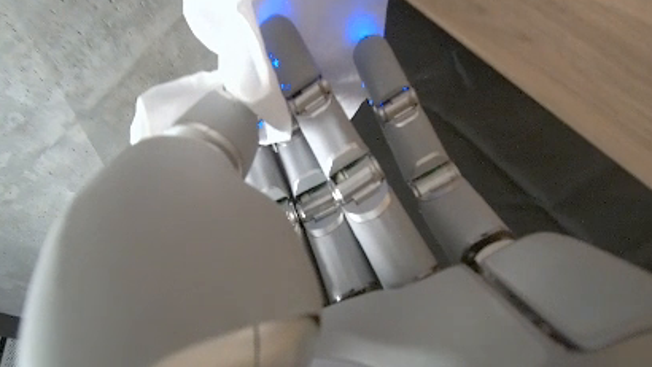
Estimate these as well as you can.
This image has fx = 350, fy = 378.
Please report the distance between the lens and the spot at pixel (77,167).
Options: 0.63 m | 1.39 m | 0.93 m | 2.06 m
0.93 m
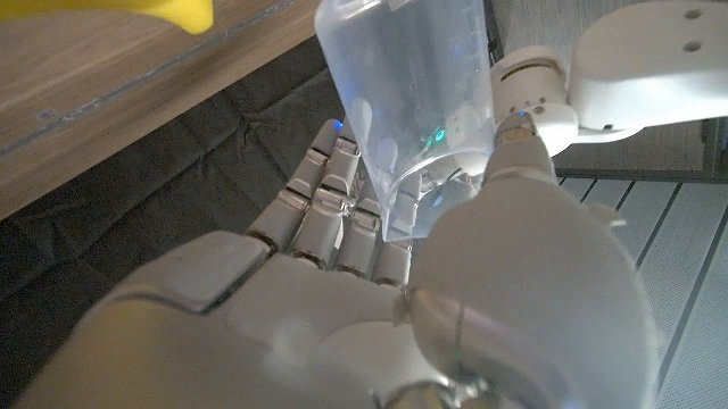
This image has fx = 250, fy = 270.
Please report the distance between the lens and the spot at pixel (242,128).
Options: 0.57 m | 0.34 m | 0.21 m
0.57 m
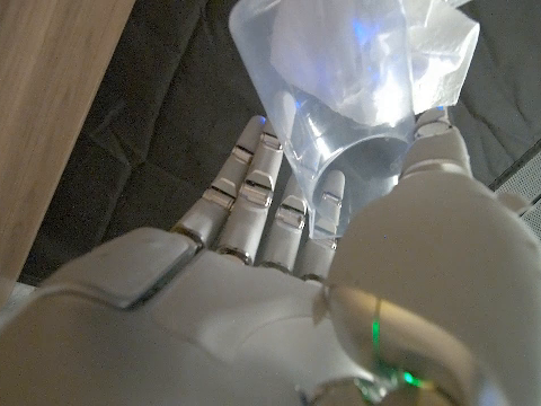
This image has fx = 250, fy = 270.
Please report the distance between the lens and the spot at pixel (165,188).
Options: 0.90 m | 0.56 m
0.56 m
